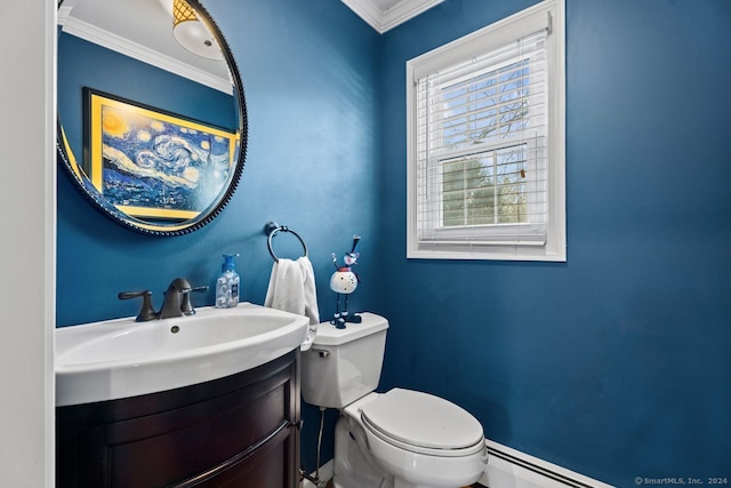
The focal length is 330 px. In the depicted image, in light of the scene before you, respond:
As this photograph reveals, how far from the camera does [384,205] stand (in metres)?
1.95

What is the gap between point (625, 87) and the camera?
1.23 meters

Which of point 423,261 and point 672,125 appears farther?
point 423,261

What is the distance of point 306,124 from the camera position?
5.02 feet

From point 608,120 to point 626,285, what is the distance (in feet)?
2.07

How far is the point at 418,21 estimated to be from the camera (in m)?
1.79

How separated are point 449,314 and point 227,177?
3.96 ft

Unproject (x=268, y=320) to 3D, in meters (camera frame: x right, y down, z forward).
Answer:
(-0.32, 0.25, 1.07)

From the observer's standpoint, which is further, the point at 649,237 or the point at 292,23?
the point at 292,23

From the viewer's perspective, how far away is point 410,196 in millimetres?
1822

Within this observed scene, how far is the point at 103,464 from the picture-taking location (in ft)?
1.95

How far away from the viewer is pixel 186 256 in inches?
44.3

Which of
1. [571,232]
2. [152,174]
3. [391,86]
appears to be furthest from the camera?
[391,86]

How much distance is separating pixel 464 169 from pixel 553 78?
519 millimetres

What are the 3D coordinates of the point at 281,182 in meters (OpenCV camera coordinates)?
(-0.36, -0.27, 1.42)

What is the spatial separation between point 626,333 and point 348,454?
125 centimetres

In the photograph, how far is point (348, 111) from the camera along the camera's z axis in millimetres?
1749

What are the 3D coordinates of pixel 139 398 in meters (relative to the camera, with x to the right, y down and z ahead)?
(-0.43, 0.29, 0.62)

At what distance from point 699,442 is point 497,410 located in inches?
26.3

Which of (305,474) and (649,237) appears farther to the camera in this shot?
(305,474)

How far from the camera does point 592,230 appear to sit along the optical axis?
1284mm

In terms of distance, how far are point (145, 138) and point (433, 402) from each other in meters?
1.44

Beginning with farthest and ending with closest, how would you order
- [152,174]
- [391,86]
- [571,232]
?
[391,86] → [571,232] → [152,174]
